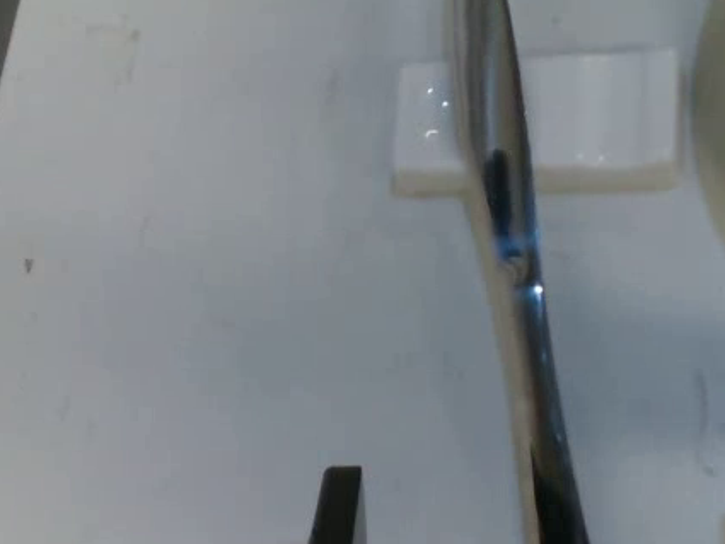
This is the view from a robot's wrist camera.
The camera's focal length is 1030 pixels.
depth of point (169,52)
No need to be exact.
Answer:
~33 centimetres
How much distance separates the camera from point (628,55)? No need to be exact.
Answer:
~28 centimetres
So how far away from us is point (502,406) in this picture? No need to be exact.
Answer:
~27 centimetres
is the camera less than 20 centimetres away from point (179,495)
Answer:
no
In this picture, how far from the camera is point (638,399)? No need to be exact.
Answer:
~26 centimetres
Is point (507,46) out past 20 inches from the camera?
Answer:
no
